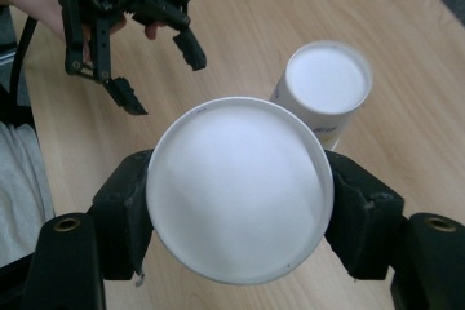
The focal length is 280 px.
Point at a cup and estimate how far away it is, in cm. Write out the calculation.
Position in the image: (323, 88)
Edge pixels: (287, 65), (356, 109)
Apparent span = sqrt((356 - 287)**2 + (109 - 65)**2) = 82 px
True span ~ 5.2 cm
Depth = focal length * true span / apparent span = 280 * 5.2 / 82 = 17.8 cm
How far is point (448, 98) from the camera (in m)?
0.355
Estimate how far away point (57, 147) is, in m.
0.368
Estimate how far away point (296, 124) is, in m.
0.084
